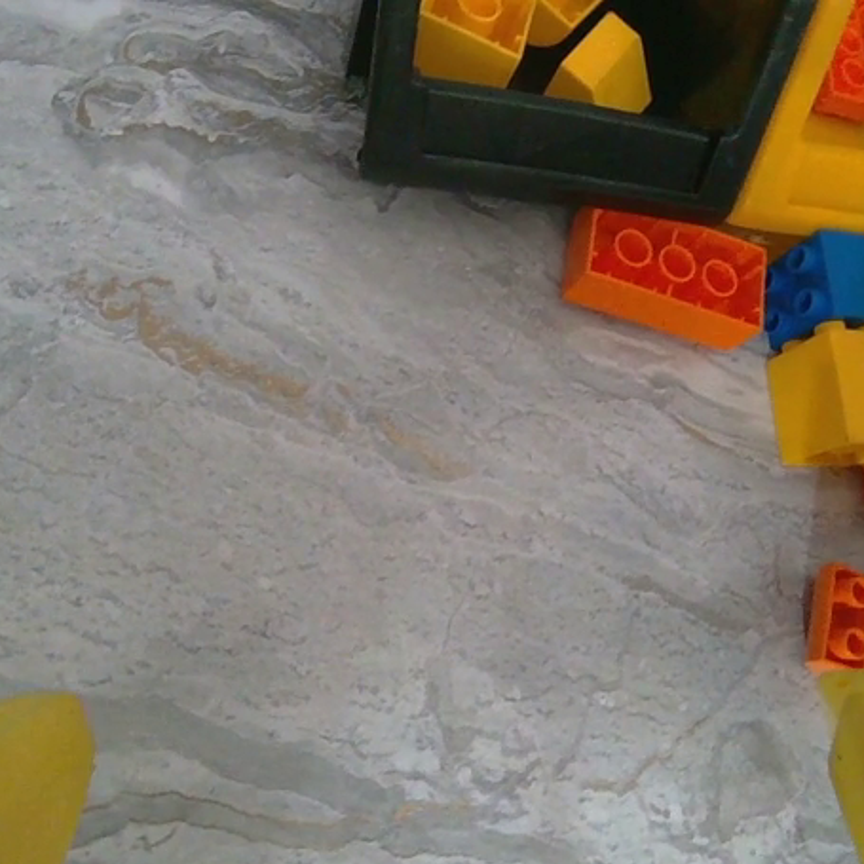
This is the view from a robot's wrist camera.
Query: I'm aiming for the orange brick: left or right from here? Format: JSON
Result: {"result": "right"}
Query: Which vertical adjustment, up or down in the camera picture, aims the jaws straight at the orange brick? Format: JSON
Result: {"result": "up"}
Query: Given the gripper's current pointing direction, how far ahead of the fingertips is the orange brick (inches)? Format: JSON
Result: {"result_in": 6.8}
